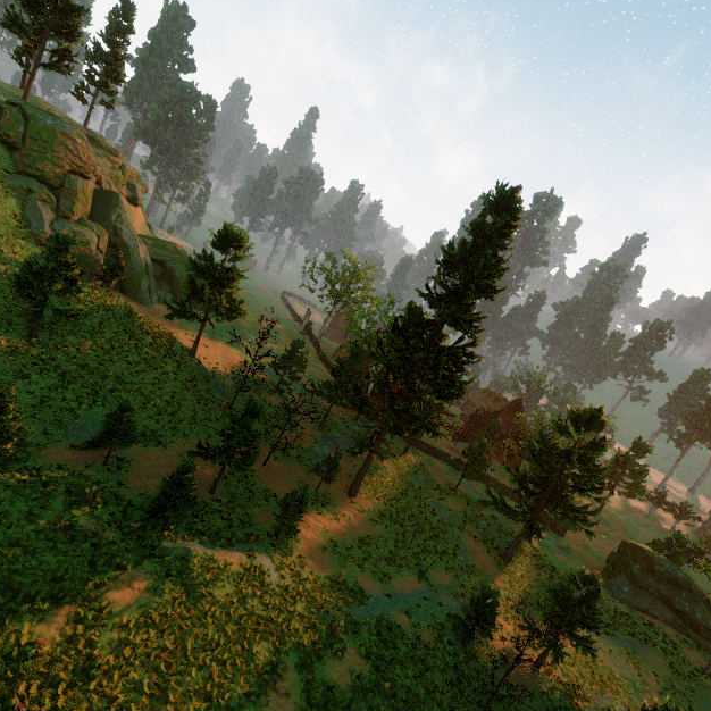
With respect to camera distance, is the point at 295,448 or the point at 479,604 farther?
the point at 295,448

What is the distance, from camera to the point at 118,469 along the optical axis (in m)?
18.5

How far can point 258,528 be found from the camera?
68.1 feet

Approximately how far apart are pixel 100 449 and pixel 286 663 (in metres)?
13.8

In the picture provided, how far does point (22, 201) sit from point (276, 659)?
34.9 m

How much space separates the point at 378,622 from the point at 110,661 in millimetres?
12139

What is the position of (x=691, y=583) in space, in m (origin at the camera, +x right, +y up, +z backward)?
(25.71, -17.45, -27.59)

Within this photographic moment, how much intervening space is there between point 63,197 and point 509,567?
46.0 metres

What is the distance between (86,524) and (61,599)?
3634 mm

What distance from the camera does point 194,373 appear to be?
1170 inches

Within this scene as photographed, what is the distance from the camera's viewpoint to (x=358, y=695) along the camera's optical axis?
14.2 metres

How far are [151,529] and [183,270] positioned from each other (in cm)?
3297

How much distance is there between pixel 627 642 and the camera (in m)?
23.4

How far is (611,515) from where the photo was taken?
4906cm

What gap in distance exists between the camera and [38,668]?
31.2 ft

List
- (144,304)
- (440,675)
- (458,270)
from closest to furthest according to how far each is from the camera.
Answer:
(440,675)
(458,270)
(144,304)

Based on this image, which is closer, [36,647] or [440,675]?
[36,647]

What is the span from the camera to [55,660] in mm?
9847

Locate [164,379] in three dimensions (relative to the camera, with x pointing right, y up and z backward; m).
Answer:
(-13.80, -1.77, -26.32)

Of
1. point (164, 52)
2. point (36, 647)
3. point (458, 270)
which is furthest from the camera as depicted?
point (164, 52)

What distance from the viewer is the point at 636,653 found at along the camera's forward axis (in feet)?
73.3

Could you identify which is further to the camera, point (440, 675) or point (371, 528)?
point (371, 528)

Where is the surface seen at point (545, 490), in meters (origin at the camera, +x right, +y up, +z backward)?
(14.38, -10.18, -27.32)
